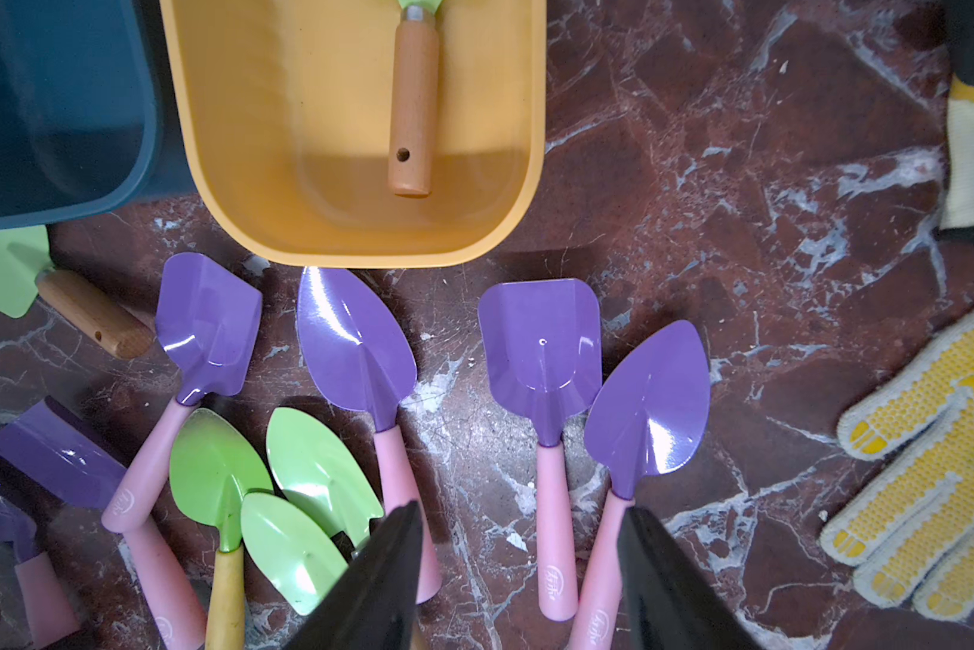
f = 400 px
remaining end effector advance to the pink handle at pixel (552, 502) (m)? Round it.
Approximately 0.11 metres.
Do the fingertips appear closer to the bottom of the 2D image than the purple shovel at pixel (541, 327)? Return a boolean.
True.
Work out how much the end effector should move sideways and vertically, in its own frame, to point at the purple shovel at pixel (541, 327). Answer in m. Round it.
Right: 0.01 metres / down: 0.03 metres.
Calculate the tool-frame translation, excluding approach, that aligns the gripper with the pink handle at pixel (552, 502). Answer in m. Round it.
Right: 0.02 metres / down: 0.13 metres.
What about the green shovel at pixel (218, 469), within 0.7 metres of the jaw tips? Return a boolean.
True
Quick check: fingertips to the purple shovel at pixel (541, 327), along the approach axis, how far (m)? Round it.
Approximately 0.14 metres.
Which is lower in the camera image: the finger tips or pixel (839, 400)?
The finger tips.
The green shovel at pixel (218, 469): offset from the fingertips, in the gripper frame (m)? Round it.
Left: 0.22 metres / down: 0.15 metres / forward: 0.14 metres.
